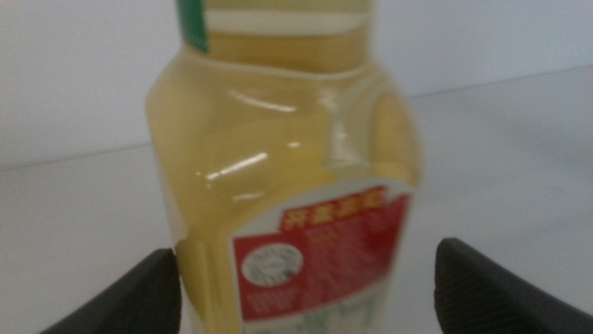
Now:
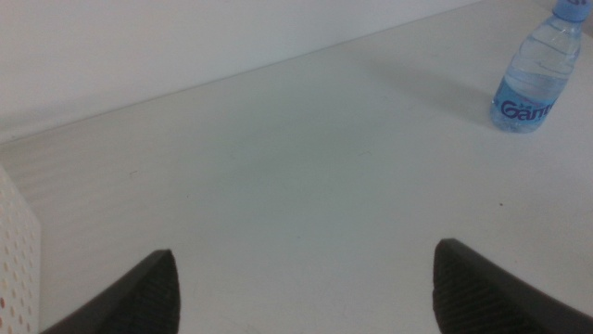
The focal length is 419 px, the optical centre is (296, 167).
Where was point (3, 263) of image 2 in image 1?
out of view
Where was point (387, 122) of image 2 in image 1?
[580, 234]
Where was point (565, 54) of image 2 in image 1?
out of view
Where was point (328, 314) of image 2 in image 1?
out of view
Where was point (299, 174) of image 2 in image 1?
out of view
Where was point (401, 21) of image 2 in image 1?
[538, 68]
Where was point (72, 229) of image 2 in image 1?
out of view
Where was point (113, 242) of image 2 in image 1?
out of view
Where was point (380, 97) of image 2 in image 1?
[545, 182]
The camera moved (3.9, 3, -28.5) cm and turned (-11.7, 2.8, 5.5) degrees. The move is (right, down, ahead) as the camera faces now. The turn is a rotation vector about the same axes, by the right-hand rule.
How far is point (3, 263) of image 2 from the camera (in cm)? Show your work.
Same point in image 1: out of view, so can't triangulate
Depth by eye ≈ 33.6 cm
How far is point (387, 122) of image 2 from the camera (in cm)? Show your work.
Same point in image 1: (580, 234)
Lens distortion: small
With the camera's turn undone = (580, 234) rotated by (11.7, -2.8, -5.5) degrees = (551, 122)
Disparity in x = 551 − 387 = 164 px
Pixels from centre = 551 − 296 = 255 px
Depth = (focal length × move right − pixels from centre × move ahead) / disparity = (419 × 3.9 − 255 × (-28.5)) / 164 = (1634.1 − (-7267.5)) / 164 = 8901.6 / 164 = 54.3 cm
